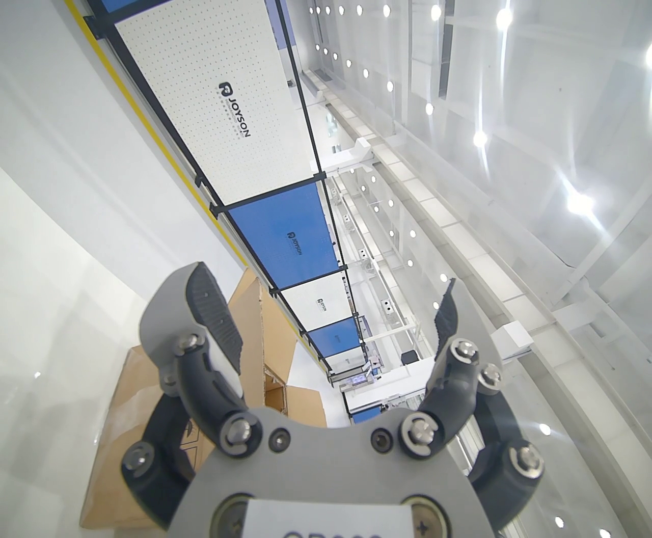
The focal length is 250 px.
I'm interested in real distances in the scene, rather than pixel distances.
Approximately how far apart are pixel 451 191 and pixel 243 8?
7395 millimetres

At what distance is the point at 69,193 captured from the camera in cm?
95.9

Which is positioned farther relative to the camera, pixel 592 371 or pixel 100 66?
pixel 592 371

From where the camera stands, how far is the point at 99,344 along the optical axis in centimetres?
33.6

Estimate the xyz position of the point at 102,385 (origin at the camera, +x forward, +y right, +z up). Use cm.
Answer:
(32.2, -32.3, -16.5)

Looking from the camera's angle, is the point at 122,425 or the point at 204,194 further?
the point at 204,194

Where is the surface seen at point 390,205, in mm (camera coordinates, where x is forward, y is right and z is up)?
(8934, 2156, 2353)

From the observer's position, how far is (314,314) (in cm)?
408.6

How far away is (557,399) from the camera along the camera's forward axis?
17.632 feet

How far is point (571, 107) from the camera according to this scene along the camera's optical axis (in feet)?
12.19

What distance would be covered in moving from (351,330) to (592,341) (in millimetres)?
5855

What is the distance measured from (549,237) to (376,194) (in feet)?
17.87

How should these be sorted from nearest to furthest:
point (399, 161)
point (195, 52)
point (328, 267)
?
1. point (195, 52)
2. point (328, 267)
3. point (399, 161)

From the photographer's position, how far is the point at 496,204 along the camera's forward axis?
20.335 ft

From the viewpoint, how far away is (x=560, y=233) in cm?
511.7

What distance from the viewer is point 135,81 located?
1560 mm

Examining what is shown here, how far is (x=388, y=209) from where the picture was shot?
29.386 feet

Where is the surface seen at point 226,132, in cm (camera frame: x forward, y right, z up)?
(194.2, -85.8, 111.9)

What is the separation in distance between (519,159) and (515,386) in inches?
221.41

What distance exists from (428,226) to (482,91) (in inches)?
150.31

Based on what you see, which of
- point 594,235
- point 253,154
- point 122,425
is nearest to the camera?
point 122,425

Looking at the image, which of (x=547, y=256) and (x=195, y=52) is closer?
(x=195, y=52)

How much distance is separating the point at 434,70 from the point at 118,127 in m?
7.23
